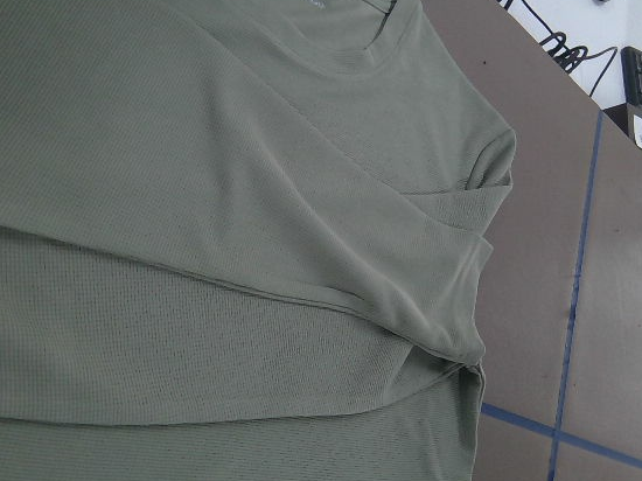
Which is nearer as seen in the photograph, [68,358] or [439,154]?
[68,358]

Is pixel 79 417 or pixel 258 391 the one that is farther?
pixel 258 391

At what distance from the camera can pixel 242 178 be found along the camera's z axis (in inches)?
14.49

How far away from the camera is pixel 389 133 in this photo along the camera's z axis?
0.456 m

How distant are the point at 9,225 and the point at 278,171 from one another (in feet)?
0.555

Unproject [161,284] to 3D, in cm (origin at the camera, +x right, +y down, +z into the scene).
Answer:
(-9.5, 2.6, 32.5)

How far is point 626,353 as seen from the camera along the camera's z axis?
65.3 cm

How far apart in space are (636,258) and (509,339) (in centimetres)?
29.7

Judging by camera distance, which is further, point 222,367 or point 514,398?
point 514,398

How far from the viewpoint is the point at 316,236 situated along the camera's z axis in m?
0.395

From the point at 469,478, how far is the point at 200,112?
37.1 centimetres

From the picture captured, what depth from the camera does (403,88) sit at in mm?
471

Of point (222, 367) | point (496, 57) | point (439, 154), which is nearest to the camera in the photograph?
point (222, 367)

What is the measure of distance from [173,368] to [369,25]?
1.033ft

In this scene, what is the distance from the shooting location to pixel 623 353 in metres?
0.649

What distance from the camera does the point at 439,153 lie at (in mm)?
491

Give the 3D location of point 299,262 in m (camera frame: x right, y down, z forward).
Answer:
(-0.015, 0.015, 0.383)

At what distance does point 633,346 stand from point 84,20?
0.681 m

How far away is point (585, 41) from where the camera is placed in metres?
0.884

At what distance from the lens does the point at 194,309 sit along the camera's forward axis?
335mm

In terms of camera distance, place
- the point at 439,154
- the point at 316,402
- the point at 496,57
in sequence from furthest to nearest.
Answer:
the point at 496,57, the point at 439,154, the point at 316,402

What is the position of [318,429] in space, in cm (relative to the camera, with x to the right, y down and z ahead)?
(-0.2, 13.3, 37.8)

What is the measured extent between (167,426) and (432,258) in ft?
0.826
